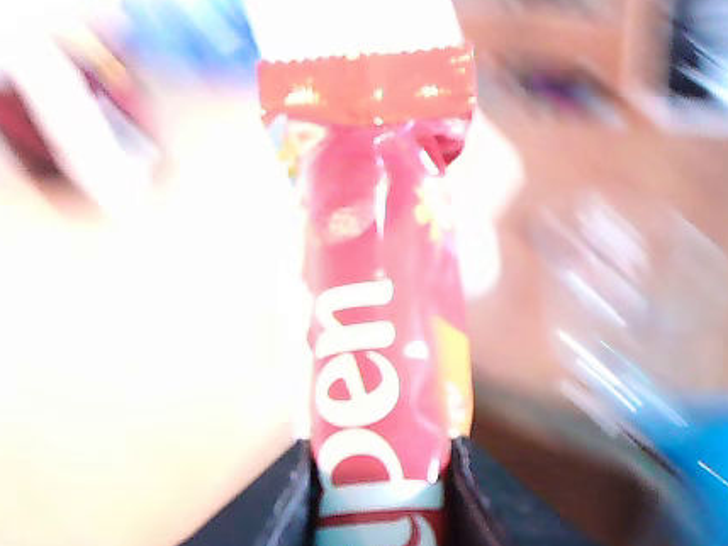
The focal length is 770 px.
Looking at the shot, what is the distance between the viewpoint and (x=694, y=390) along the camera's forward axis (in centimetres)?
40.8

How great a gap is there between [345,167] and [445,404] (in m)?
0.043

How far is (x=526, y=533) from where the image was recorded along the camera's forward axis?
0.095m

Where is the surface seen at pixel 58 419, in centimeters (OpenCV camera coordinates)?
(-12.1, 5.8, 30.3)

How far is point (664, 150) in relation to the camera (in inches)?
22.92

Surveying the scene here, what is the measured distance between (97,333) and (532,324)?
26.0 cm

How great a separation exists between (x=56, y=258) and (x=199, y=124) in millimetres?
126

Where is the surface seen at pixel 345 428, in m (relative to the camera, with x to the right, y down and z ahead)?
(-0.003, 0.023, 0.114)

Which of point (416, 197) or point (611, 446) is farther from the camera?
point (611, 446)

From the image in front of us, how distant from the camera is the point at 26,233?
410 millimetres

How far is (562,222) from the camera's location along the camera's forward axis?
54.5 cm

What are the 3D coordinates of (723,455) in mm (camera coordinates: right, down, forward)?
(149, 76, 317)

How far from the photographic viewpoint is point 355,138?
0.436 feet

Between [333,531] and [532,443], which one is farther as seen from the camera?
[532,443]

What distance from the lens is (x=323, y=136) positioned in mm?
135

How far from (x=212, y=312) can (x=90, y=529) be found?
0.105 metres

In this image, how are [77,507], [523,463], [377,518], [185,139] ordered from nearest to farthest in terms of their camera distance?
[377,518] → [77,507] → [523,463] → [185,139]

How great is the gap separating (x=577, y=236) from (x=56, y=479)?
0.374 m

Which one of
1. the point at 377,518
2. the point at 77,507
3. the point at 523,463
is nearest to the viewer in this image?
the point at 377,518

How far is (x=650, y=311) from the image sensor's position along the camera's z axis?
1.515ft

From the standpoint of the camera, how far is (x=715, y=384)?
0.410 metres

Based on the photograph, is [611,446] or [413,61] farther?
[611,446]

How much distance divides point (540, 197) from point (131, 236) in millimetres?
312
